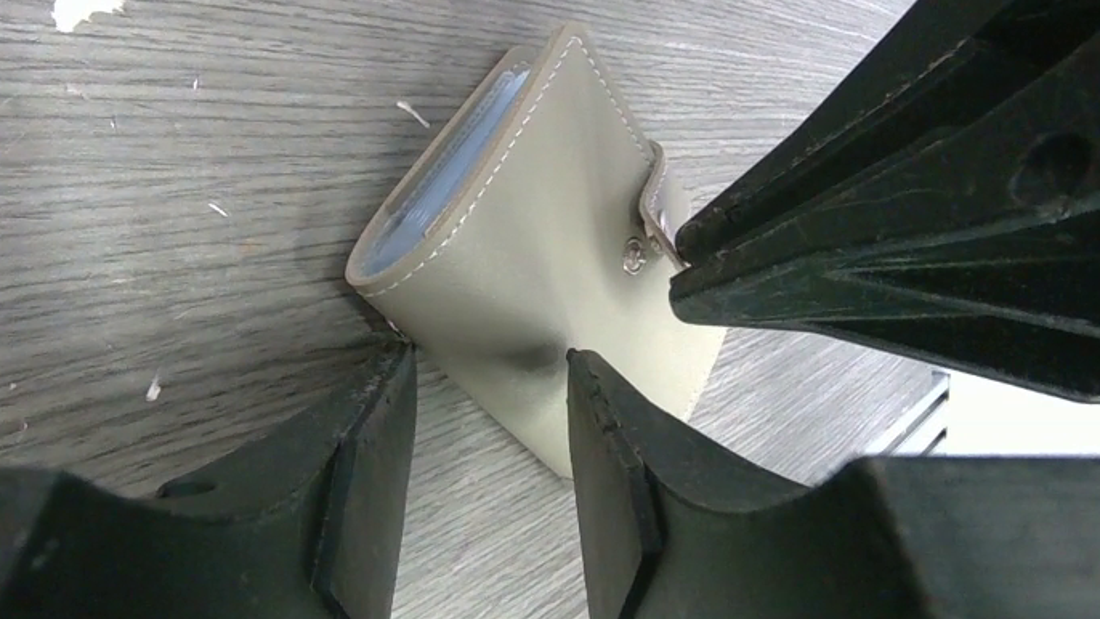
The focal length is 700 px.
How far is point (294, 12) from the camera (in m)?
0.131
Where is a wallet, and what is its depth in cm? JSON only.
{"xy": [513, 263], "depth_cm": 13.6}
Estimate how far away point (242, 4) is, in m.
0.123
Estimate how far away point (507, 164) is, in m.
0.132
